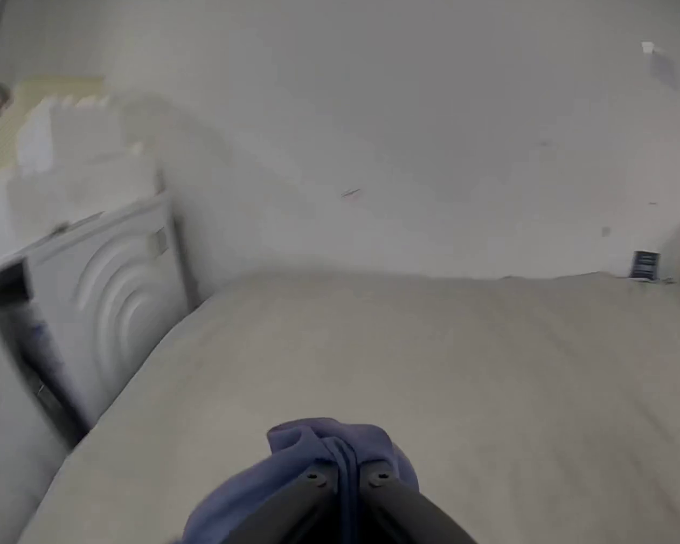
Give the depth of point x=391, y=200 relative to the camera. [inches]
39.2
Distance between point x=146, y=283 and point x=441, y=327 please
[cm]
80.4
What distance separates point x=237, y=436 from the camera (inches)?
15.9
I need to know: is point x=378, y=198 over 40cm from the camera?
yes
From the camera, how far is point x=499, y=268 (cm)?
101.7
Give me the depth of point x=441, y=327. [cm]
67.7
